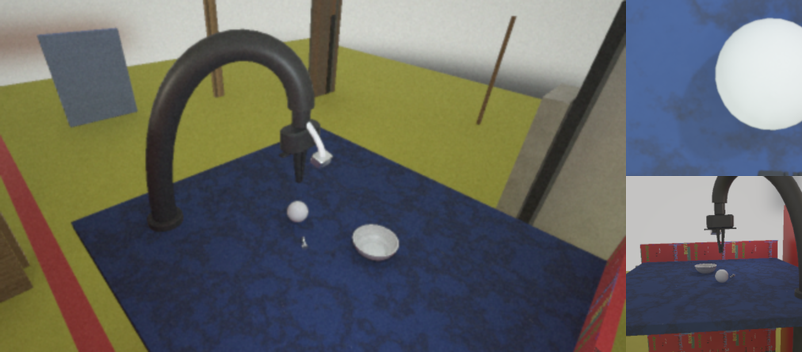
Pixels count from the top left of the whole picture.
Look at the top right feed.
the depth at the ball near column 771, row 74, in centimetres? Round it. Around 15 centimetres.
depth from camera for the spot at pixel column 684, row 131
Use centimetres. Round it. That's 23 centimetres.
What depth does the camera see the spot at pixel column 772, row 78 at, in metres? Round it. Roughly 0.15 metres.
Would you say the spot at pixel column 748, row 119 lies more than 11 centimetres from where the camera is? yes
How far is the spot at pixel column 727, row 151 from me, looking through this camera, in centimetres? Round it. Depth: 23 centimetres.
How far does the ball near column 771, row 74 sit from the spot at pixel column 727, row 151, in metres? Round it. My estimate is 0.09 metres.
